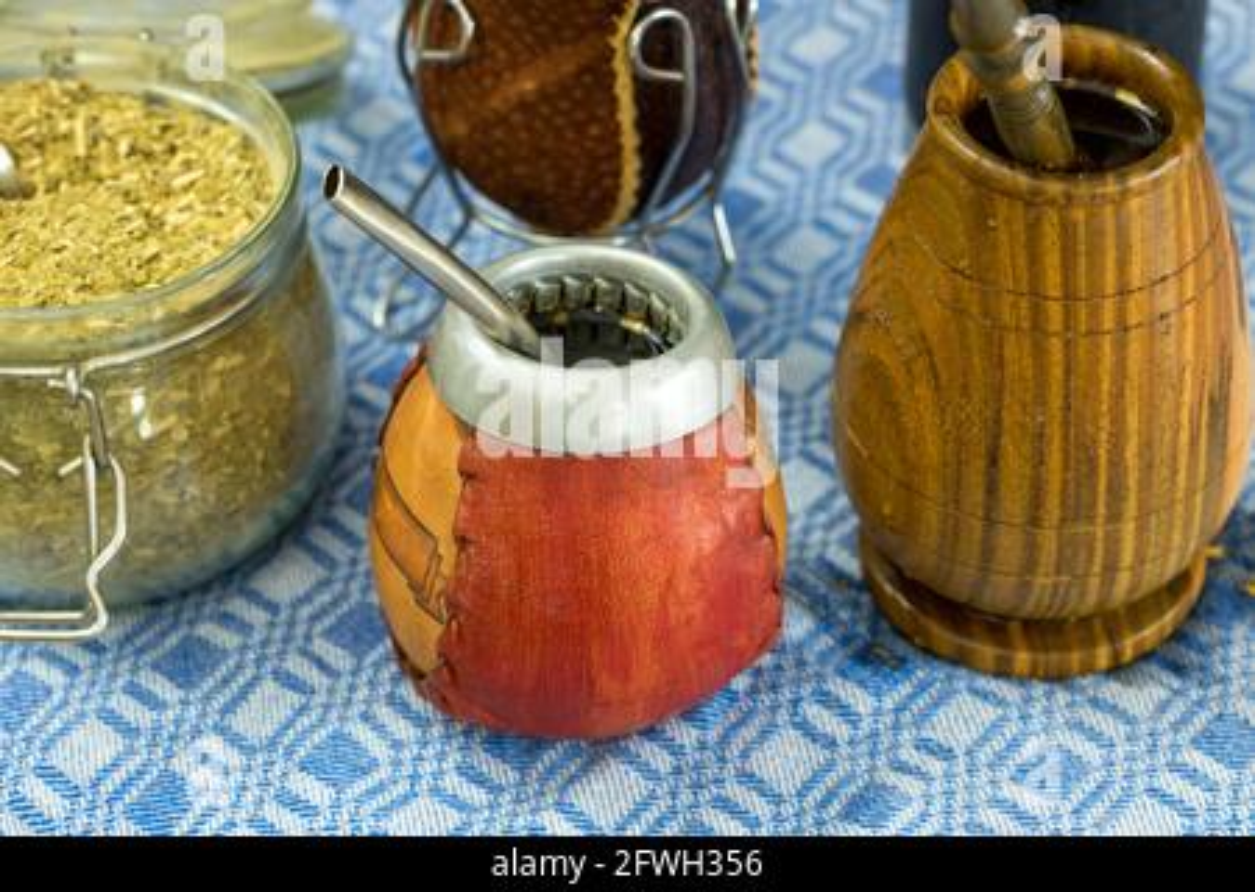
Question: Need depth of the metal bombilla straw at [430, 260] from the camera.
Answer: 24.0 inches

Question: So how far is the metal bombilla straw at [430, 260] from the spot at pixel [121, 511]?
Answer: 3.6 inches

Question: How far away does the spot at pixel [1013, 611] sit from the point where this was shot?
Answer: 26.4 inches

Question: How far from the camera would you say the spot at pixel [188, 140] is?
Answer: 27.9 inches

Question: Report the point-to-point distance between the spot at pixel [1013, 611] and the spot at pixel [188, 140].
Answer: 8.1 inches

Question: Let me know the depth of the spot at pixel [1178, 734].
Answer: 26.2 inches

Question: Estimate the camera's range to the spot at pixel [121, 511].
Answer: 25.6 inches

